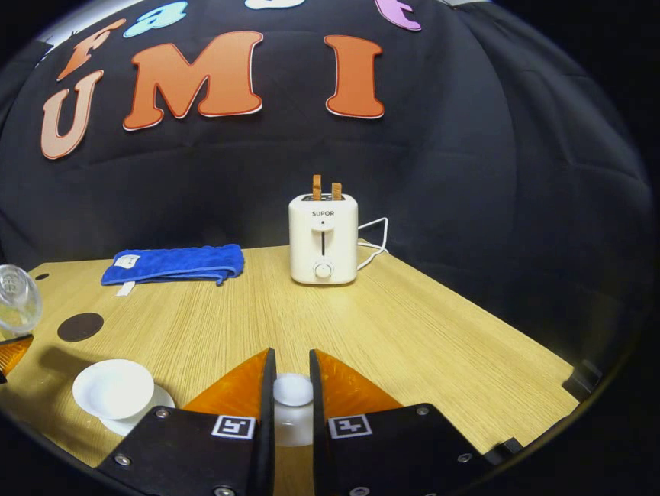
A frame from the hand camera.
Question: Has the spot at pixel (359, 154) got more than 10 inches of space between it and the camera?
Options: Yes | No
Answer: Yes

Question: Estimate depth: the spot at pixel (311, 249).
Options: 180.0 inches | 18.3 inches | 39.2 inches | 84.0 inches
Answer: 18.3 inches

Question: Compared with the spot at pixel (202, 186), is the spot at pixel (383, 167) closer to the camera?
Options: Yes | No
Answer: No

